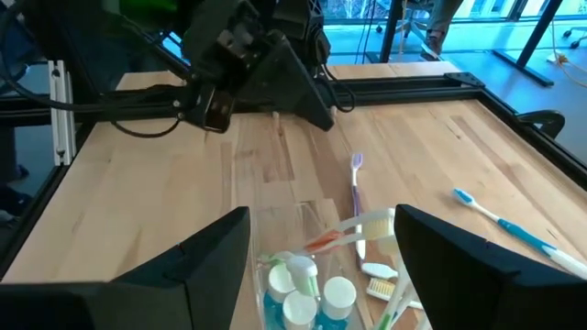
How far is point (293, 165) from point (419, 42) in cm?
305.2

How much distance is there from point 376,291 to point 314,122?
0.179 m

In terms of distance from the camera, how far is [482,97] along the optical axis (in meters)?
0.589

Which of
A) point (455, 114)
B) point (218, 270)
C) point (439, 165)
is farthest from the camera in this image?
point (455, 114)

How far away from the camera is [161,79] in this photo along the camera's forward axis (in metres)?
0.594

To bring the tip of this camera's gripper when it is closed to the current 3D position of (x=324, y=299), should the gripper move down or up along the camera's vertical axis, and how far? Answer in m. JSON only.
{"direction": "down", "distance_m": 0.074}

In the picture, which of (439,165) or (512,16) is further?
(512,16)

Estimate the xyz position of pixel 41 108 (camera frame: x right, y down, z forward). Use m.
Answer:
(-0.431, -0.094, 0.490)

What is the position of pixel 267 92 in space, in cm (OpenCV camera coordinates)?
(-2.7, -6.1, 25.0)

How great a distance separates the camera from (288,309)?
0.636 ft

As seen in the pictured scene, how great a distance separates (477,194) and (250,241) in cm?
31.2

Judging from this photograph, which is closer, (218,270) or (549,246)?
(218,270)

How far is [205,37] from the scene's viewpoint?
0.199m

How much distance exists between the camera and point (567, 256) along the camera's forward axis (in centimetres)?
32.7

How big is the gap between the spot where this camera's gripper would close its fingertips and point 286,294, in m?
0.118

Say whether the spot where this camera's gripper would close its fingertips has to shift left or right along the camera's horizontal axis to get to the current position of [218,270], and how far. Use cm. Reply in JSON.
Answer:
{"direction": "left", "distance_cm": 3.1}

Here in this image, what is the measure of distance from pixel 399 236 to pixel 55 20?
50.6 cm

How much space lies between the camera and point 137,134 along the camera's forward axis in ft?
1.540

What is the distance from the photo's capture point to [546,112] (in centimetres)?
50.4

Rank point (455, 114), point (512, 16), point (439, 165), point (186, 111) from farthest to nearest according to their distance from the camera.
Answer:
1. point (512, 16)
2. point (455, 114)
3. point (439, 165)
4. point (186, 111)

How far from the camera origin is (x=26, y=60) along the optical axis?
233.6 cm

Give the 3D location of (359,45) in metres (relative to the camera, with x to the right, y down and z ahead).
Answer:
(0.595, -1.175, 2.906)

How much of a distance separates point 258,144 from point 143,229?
20.2 centimetres

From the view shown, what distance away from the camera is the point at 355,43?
293.7 cm

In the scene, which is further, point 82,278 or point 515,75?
point 515,75

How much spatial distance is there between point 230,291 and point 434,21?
2924 millimetres

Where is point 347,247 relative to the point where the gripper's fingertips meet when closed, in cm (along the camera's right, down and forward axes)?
(4.4, 7.6, 22.8)
